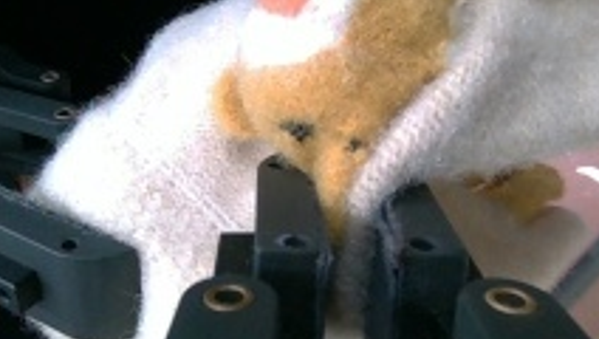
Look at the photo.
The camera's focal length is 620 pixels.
Q: If I'm looking through this camera, how far away is the spot at pixel (348, 91)? No need to be exact. Reply in plain English.
A: Along the camera's viewing axis, the spot at pixel (348, 91) is 93 millimetres out.
Q: Which is nearer to the camera, would you say: the spot at pixel (303, 43) or the spot at pixel (227, 221)? Reply in plain English.
A: Of the spot at pixel (303, 43) and the spot at pixel (227, 221), nearest the camera position is the spot at pixel (303, 43).
Q: Please tell me the depth of the spot at pixel (309, 283) as seen from the camera. No need to be exact. Reply in plain English.
A: The distance from the camera to the spot at pixel (309, 283) comes out to 77 millimetres.
Q: Is the spot at pixel (416, 272) in excess of 130 millimetres from the lens? Yes or no?
A: no
Q: does the spot at pixel (224, 114) sit further than 80 millimetres away from the lens
Yes or no?
A: yes
